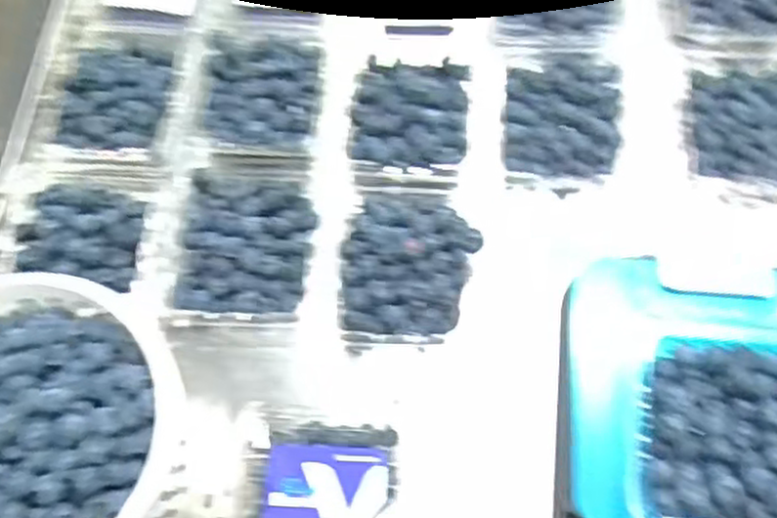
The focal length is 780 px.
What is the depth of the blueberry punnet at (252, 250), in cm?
56.3
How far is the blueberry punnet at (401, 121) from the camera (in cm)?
59.3
